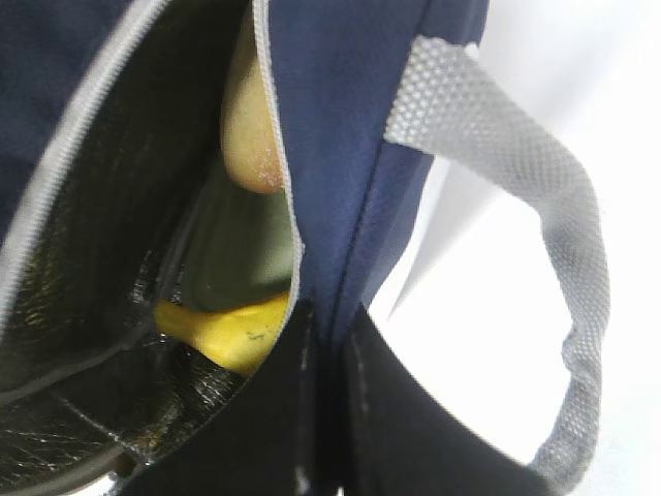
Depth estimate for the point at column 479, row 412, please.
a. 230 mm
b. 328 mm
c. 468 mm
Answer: b. 328 mm
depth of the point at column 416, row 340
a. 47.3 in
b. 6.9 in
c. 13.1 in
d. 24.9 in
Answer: c. 13.1 in
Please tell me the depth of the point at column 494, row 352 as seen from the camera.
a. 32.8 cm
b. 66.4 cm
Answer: a. 32.8 cm
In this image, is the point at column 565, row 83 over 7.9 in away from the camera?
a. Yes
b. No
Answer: a. Yes
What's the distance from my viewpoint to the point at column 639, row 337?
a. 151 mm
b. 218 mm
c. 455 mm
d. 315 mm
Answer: d. 315 mm
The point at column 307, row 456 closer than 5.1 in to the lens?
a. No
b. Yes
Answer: b. Yes
